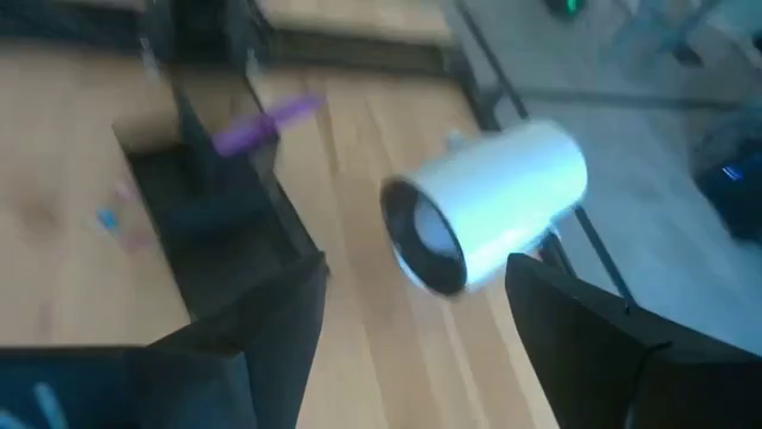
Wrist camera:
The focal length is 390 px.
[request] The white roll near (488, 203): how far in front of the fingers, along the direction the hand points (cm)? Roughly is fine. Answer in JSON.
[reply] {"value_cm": 16}
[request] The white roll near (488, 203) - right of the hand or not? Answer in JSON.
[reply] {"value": true}
